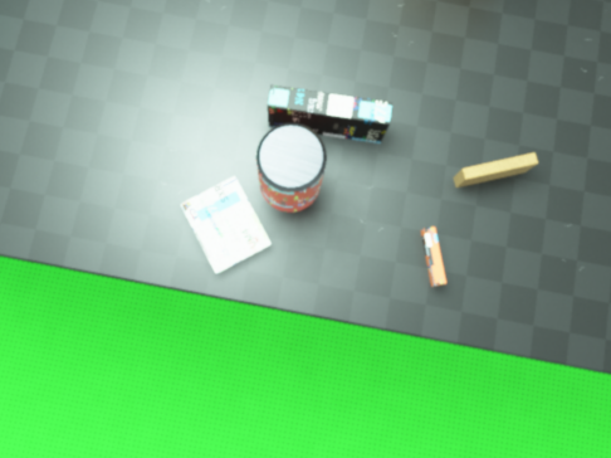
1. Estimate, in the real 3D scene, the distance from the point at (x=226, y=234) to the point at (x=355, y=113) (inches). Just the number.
7.3
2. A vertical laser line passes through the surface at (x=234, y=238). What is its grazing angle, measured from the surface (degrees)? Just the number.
90
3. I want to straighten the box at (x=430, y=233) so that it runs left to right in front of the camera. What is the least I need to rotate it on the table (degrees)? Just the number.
81
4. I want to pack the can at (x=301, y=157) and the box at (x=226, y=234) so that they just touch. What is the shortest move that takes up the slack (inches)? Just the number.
0.7
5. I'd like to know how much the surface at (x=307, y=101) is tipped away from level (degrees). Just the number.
0
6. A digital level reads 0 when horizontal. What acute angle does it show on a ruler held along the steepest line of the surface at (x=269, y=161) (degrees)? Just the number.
0
